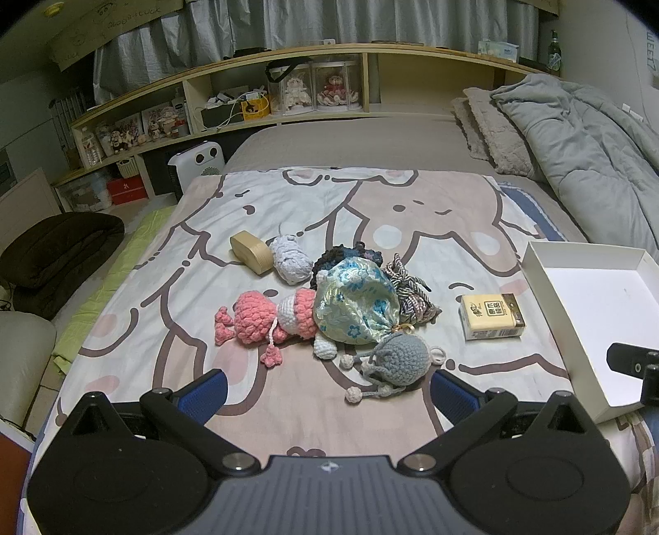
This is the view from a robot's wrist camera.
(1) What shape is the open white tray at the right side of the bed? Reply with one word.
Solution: Rectangular
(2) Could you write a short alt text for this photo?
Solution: A robot gripper faces a cluster of crocheted toys and small items on a bed with a cartoon-print cover.
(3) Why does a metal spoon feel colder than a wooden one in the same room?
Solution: Metal conducts heat away from your hand faster than wood does, so it feels colder even at the same temperature.
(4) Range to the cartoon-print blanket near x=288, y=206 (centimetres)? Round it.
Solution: 53 cm.
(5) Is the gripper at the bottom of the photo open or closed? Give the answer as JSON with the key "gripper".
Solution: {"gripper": "open"}
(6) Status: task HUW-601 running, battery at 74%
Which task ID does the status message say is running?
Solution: The running task is HUW-601.
